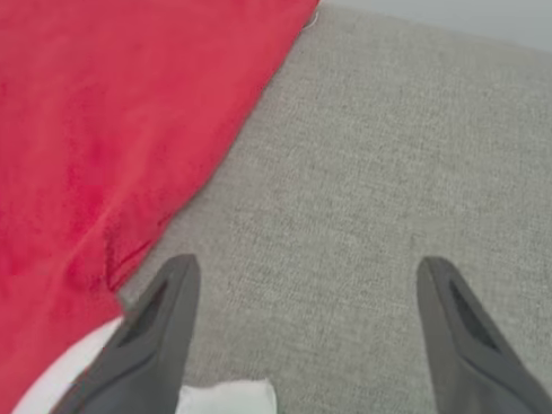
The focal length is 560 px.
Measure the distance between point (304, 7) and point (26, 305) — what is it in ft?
0.753

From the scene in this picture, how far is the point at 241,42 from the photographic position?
0.303m

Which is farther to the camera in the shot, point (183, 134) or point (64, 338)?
point (183, 134)

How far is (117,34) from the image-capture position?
0.301 meters

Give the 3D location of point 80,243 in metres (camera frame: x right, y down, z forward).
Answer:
(-0.070, 0.013, 0.208)

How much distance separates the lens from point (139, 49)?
295 mm

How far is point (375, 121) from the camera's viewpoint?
10.97 inches

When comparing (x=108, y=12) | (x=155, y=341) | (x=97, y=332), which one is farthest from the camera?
(x=108, y=12)

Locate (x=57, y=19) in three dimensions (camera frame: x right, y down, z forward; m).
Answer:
(-0.119, -0.102, 0.305)

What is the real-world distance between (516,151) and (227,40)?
0.533 ft

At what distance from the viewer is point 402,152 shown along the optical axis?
0.870 feet

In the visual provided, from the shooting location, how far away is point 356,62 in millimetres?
315

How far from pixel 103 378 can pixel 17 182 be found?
0.176 metres

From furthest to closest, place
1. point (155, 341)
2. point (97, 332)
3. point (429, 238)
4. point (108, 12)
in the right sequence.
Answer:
1. point (108, 12)
2. point (429, 238)
3. point (97, 332)
4. point (155, 341)

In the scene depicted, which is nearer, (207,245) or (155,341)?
(155,341)

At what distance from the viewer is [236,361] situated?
0.194 meters

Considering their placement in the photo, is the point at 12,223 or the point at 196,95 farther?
the point at 196,95

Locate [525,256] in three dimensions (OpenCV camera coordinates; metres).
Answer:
(0.104, 0.021, 0.232)

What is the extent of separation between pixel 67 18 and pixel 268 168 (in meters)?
0.151

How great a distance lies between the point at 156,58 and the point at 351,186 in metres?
0.125

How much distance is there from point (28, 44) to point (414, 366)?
0.242 metres

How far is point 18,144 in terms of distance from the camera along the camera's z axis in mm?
246

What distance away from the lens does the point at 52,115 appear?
258 mm
